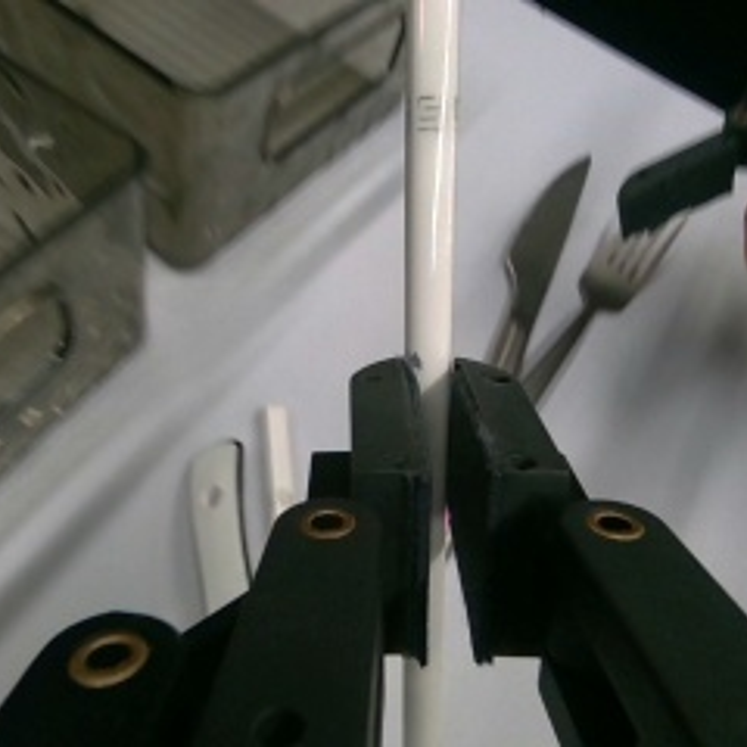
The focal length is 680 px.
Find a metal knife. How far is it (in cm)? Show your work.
Location: (543, 234)
Opposite edges: (507, 250), (554, 266)
Size in the image = sqrt((554 - 507)^2 + (266 - 250)^2) = 50 px
True size: about 2.1 cm
Distance = focal length * true size / size in the image = 680 * 2.1 / 50 = 28.6 cm
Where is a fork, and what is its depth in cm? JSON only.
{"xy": [614, 275], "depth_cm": 28.9}
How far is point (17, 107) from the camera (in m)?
0.178
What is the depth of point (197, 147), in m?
0.191
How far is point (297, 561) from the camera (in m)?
0.062
